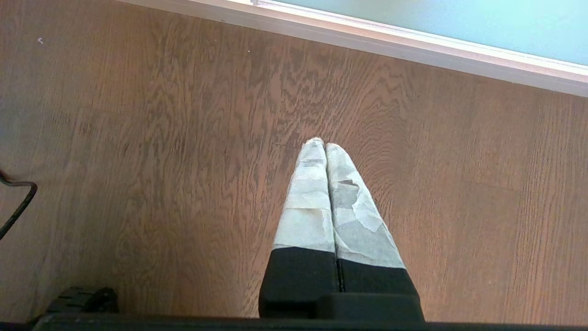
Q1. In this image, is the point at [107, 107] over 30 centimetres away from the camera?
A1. yes

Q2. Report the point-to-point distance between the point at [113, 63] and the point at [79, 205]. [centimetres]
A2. 29.8

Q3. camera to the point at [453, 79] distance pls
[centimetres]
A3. 63.9

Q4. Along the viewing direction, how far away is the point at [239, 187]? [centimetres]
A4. 61.1

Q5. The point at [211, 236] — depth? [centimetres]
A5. 60.6

